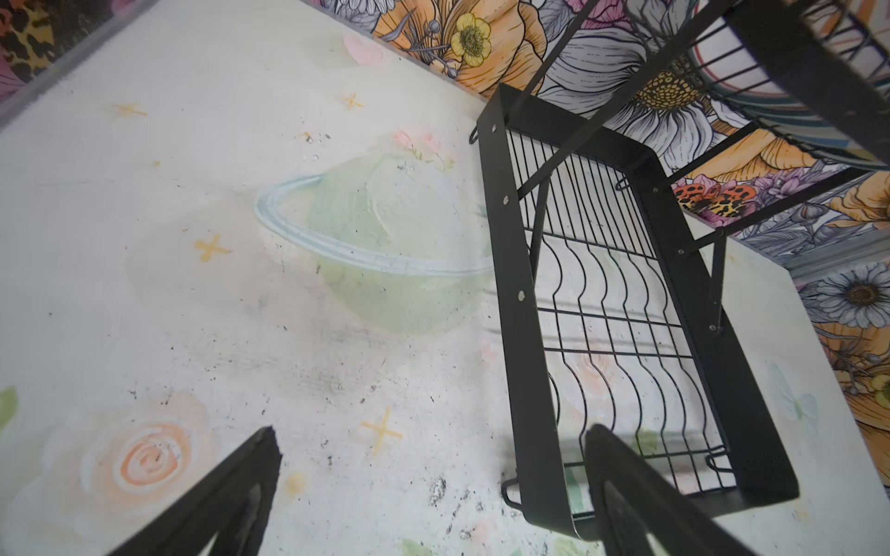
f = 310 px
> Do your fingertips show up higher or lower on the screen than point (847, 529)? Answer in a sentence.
In the photo, the fingertips appear higher than point (847, 529).
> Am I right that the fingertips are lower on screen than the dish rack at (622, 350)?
Yes.
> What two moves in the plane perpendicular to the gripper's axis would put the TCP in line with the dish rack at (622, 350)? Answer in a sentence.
The alignment correction needed for the dish rack at (622, 350) in the gripper frame is 21.0cm to the right and 14.1cm down.
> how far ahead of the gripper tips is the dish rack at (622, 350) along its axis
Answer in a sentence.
The forward offset of the dish rack at (622, 350) from the gripper's fingertips along the tool axis is 20.3cm.
